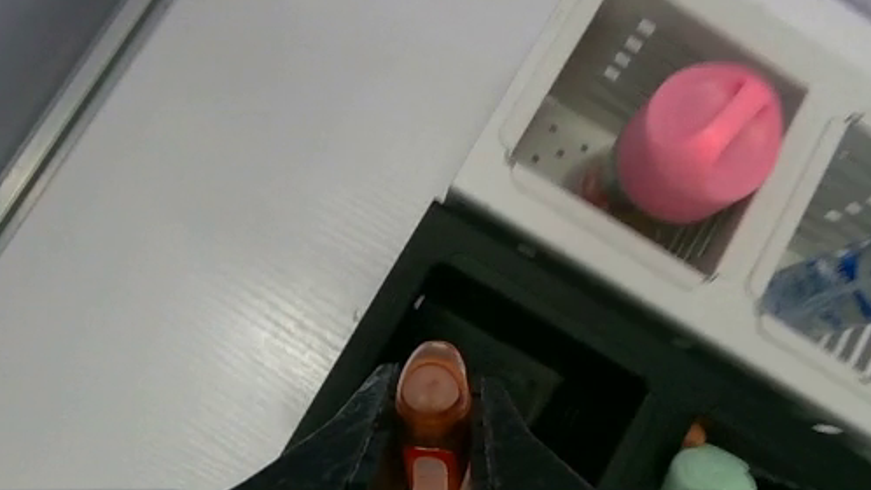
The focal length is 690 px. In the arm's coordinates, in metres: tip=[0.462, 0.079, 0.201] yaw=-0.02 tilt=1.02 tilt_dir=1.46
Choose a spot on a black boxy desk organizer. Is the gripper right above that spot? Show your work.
Black boxy desk organizer: pixel (504, 298)
Going straight down, the gripper lands at: (439, 389)
Gap right in the image ~ 0.025 m
Gap up in the image ~ 0.030 m
Image right, in the arm's axes = (cos(yaw), sin(yaw)) = (cos(-0.02), sin(-0.02)) = (1.000, -0.020)
Image up, in the arm's axes = (-sin(yaw), cos(yaw)) = (0.020, 1.000)
Move = gap right * image right + gap up * image up = 0.025 * (1.000, -0.020) + 0.030 * (0.020, 1.000) = (0.026, 0.029) m
New position = tip + move = (0.462, 0.079) + (0.026, 0.029) = (0.488, 0.108) m
Distance to move = sqrt(0.026**2 + 0.029**2) = 0.039 m
Lined up (within 0.02 m)? 0.039 >= 0.02, so no
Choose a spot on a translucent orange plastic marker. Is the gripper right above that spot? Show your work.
Translucent orange plastic marker: pixel (434, 389)
Going straight down, the gripper lands at: (439, 389)
Gap right in the image ~ -0.004 m
Gap up in the image ~ -0.001 m
Image right, in the arm's axes = (cos(yaw), sin(yaw)) = (cos(-0.02), sin(-0.02)) = (1.000, -0.020)
Image up, in the arm's axes = (-sin(yaw), cos(yaw)) = (0.020, 1.000)
Move = gap right * image right + gap up * image up = -0.004 * (1.000, -0.020) + (-0.001) * (0.020, 1.000) = (-0.004, -0.001) m
New position = tip + move = (0.462, 0.079) + (-0.004, -0.001) = (0.458, 0.078) m
Distance to move = sqrt((-0.004)**2 + (-0.001)**2) = 0.004 m
Lined up (within 0.02 m)? 0.004 < 0.02, so yes
